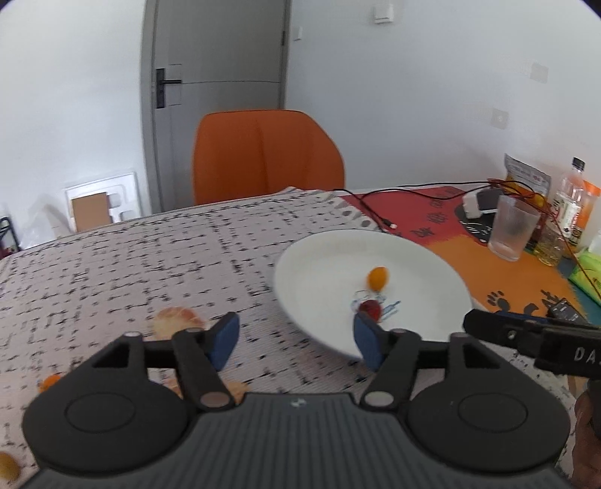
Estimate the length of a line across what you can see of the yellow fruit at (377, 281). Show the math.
True span ≈ 2.8 cm
Opposite edges: (377, 266), (377, 292)
Apparent span = 292 - 266 = 26 px
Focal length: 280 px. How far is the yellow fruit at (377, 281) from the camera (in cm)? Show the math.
Depth = focal length · true span / apparent span = 280 · 2.8 / 26 = 30.2 cm
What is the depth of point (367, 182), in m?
1.17
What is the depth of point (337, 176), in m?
0.84
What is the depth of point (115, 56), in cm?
98.7
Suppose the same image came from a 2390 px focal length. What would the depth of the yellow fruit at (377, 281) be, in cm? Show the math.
Depth = focal length · true span / apparent span = 2390 · 2.8 / 26 = 257.4 cm
